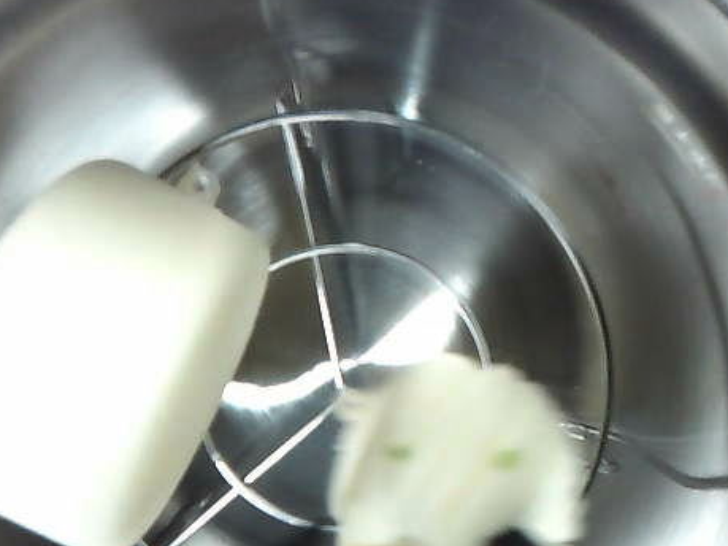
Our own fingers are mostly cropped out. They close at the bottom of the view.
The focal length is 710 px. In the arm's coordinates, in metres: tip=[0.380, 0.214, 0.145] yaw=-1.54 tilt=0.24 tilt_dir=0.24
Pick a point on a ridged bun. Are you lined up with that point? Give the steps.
Ridged bun: at (452, 516)
Spot straight below the gripper: (415, 541)
Offset right in the picture: about 0.005 m
Offset up in the picture: about 0.010 m
Picture right, in the arm's axes = (cos(yaw), sin(yaw)) = (cos(-1.54), sin(-1.54)) = (0.031, -1.000)
Picture up, in the arm's axes = (-sin(yaw), cos(yaw)) = (1.000, 0.031)
Move = offset right * picture right + offset up * picture up = 0.005 * (0.031, -1.000) + 0.010 * (1.000, 0.031) = (0.010, -0.005) m
Goal = tip + move = (0.380, 0.214) + (0.010, -0.005) = (0.390, 0.209) m
Length of the move = sqrt(0.010^2 + (-0.005)^2) = 0.011 m
Lined up (within 0.02 m)? 0.011 < 0.02, so yes
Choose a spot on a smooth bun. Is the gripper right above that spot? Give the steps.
Smooth bun: at (88, 356)
Spot straight below the gripper: (415, 541)
Offset right in the picture: about -0.046 m
Offset up in the picture: about 0.033 m
Picture right, in the arm's axes = (cos(yaw), sin(yaw)) = (cos(-1.54), sin(-1.54)) = (0.031, -1.000)
Picture up, in the arm's axes = (-sin(yaw), cos(yaw)) = (1.000, 0.031)
Move = offset right * picture right + offset up * picture up = -0.046 * (0.031, -1.000) + 0.033 * (1.000, 0.031) = (0.032, 0.047) m
Goal = tip + move = (0.380, 0.214) + (0.032, 0.047) = (0.412, 0.261) m
Length of the move = sqrt(0.032^2 + 0.047^2) = 0.057 m
Lined up (within 0.02 m)? 0.057 >= 0.02, so no
